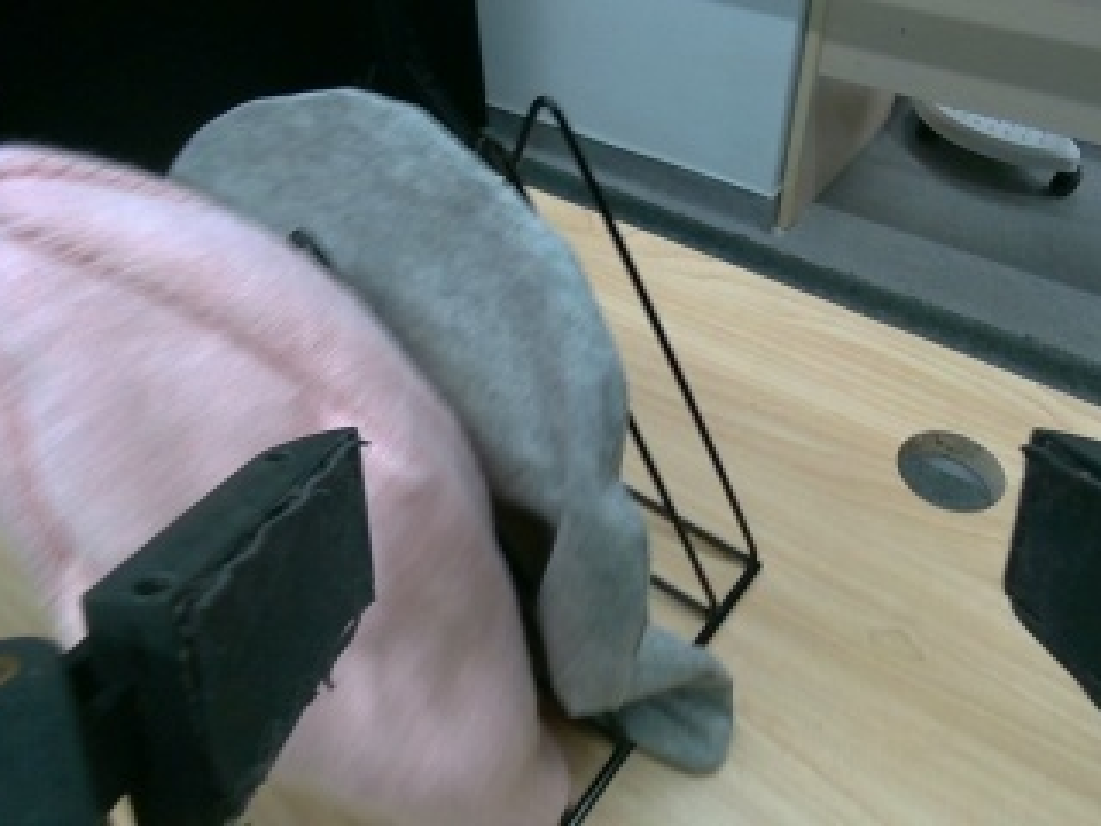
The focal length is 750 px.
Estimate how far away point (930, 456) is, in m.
0.362
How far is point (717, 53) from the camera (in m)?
1.371
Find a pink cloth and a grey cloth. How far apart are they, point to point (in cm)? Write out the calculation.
Pink cloth: at (132, 342), depth: about 12.5 cm
Grey cloth: at (335, 163), depth: about 18.7 cm
Offset across the image: about 5.2 cm
Depth offset = 18.7 - 12.5 = 6.2 cm
Distance = sqrt(offset across the image^2 + depth offset^2) = sqrt(5.2^2 + 6.2^2) = 8.1 cm
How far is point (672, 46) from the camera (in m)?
1.413
